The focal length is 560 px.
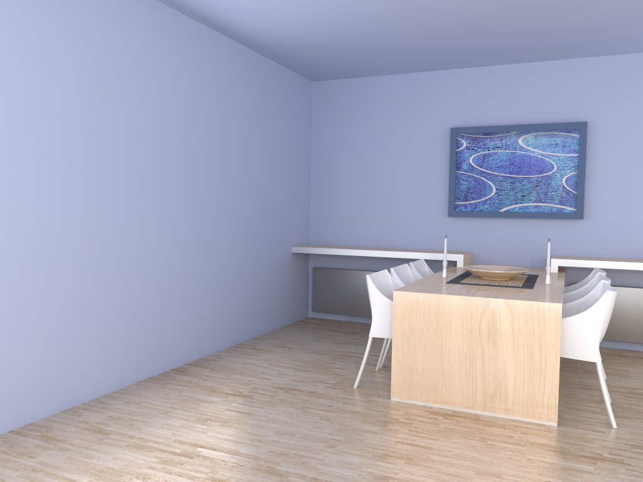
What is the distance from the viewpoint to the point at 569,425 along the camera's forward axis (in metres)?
3.25

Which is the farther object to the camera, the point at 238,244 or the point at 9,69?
the point at 238,244

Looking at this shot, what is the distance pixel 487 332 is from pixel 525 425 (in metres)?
0.56

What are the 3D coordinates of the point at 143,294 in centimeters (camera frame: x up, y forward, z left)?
(-37, 393, 126)

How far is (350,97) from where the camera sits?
20.2ft

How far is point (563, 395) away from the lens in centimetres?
380

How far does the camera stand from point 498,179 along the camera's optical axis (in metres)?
5.48

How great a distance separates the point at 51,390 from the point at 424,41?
12.8ft

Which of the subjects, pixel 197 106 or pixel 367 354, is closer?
pixel 367 354

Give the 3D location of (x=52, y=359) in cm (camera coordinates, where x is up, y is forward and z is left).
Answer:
(-69, 325, 157)

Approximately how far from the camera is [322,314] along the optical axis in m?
6.39

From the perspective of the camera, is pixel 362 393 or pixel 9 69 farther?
pixel 362 393

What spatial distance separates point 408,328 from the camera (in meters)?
3.57

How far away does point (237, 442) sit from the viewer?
292 cm

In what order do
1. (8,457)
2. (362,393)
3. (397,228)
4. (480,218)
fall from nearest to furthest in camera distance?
(8,457), (362,393), (480,218), (397,228)

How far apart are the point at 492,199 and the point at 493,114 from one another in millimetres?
846

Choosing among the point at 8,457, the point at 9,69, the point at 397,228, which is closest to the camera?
the point at 8,457

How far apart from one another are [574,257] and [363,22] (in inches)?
113

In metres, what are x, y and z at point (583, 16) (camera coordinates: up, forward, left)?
(1.66, 4.12, -1.93)

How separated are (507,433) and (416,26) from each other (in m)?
3.08

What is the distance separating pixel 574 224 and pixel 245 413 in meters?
3.65

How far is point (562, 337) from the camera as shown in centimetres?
334

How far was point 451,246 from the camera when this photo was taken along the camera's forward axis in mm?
5754
